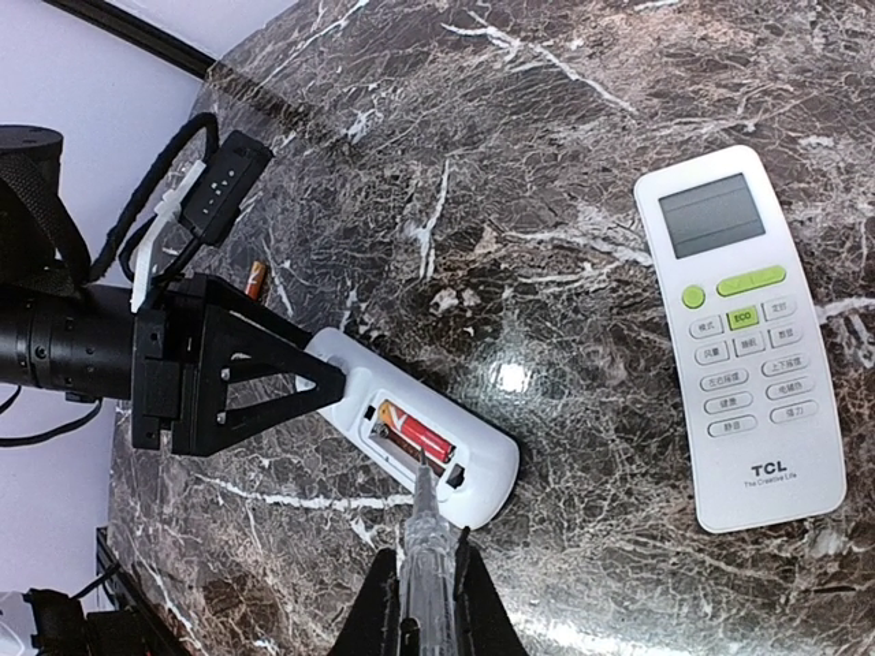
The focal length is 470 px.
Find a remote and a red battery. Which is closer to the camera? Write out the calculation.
Remote: at (358, 383), depth ≈ 23.0 cm
Red battery: at (414, 440), depth ≈ 20.2 cm
Depths: 20.2 < 23.0
Answer: red battery
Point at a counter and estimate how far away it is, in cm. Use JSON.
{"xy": [547, 82], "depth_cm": 22.2}
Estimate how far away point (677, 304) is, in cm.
15.2
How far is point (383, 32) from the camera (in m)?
0.32
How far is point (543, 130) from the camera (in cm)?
21.8
